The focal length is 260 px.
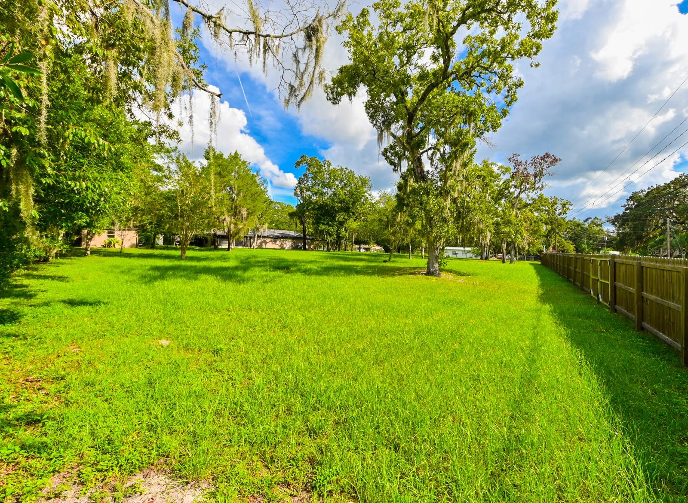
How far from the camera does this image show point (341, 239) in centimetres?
4416

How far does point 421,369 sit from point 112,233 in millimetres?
40022

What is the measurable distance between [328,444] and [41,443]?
92.9 inches

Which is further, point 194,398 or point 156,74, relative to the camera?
point 156,74

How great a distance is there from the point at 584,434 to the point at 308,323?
14.6ft

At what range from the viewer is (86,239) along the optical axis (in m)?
20.4

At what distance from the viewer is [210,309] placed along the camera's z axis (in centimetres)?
660

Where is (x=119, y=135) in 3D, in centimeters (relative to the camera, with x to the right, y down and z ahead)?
(-877, -455, 1030)

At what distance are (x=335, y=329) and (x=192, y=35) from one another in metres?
5.54

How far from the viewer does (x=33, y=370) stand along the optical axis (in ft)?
11.1

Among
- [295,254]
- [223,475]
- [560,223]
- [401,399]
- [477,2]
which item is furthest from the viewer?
[560,223]

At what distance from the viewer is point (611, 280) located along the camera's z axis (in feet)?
24.0

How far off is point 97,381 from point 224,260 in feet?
55.4

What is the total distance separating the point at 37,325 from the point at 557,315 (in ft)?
37.6

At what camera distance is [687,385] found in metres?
3.31

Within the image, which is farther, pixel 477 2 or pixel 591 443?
pixel 477 2

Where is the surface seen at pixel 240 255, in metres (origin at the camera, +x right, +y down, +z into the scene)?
(-9.41, 0.35, 23.89)

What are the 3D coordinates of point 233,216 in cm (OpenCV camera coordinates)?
(-1160, -366, 2773)

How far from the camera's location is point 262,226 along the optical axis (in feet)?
148

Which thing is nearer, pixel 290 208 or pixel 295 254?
pixel 295 254

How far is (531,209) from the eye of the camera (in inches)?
1272

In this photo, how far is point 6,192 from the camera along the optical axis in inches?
149

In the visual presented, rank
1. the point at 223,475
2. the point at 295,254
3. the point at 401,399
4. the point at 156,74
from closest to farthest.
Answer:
the point at 223,475
the point at 401,399
the point at 156,74
the point at 295,254
